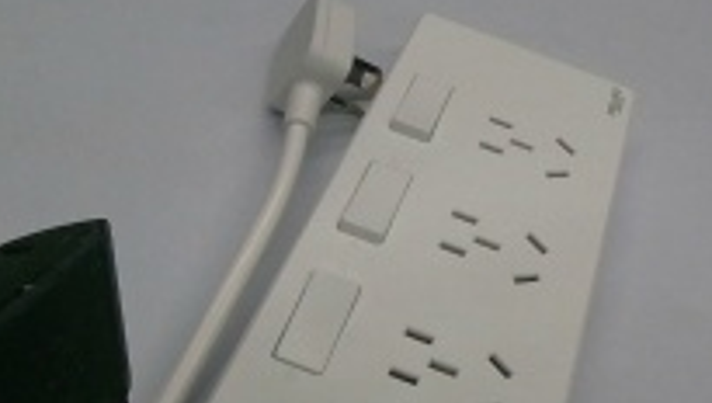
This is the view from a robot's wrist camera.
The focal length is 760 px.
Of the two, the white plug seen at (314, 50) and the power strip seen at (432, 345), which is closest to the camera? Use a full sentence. Depth-wise, of the white plug seen at (314, 50) and the power strip seen at (432, 345), the nearer is the power strip.
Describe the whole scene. A white power strip with rectangular switches and rows of socket slots lies at an angle on a plain greyish surface. A white plug with metal prongs and a thick white cord sits beside it. A dark object pokes in at the lower left corner.
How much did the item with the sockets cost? The photo can't tell us its price.
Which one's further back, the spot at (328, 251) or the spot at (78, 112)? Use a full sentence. Of the spot at (328, 251) and the spot at (78, 112), the more remote from the camera is the spot at (78, 112).
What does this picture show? It shows a white power strip and a white plug with its cord on a plain greyish surface, with a dark object at the lower left.
